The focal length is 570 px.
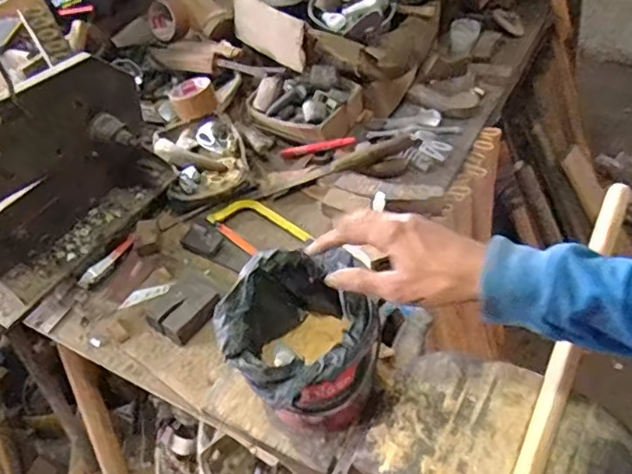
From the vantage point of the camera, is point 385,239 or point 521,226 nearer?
point 385,239

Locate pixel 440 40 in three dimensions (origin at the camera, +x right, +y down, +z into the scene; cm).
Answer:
(28.0, -44.3, 128.2)

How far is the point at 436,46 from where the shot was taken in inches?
49.87

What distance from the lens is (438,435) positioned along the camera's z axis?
484mm

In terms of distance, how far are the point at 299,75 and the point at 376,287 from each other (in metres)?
0.86

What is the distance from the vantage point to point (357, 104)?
1.17m

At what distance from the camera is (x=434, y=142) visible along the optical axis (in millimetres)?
1086

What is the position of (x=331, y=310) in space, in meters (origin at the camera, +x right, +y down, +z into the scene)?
(0.015, 0.072, 0.561)

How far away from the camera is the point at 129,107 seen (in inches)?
35.13

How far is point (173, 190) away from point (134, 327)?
0.26 metres

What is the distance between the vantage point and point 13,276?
2.791 ft

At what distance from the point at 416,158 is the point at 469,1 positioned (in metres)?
0.56

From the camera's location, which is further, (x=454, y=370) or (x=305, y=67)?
(x=305, y=67)

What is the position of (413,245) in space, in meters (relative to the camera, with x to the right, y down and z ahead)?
(0.075, 0.007, 0.436)

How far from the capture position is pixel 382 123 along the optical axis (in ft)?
3.77

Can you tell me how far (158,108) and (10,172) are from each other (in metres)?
0.47

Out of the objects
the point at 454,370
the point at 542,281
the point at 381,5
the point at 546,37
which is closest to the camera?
the point at 542,281

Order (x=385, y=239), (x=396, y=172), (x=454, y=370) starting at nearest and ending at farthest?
(x=385, y=239) → (x=454, y=370) → (x=396, y=172)

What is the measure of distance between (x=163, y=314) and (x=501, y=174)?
1125mm

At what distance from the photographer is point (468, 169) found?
108.8 cm

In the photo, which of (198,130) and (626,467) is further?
(198,130)

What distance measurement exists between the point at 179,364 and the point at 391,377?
0.35m

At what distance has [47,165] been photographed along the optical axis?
0.81m
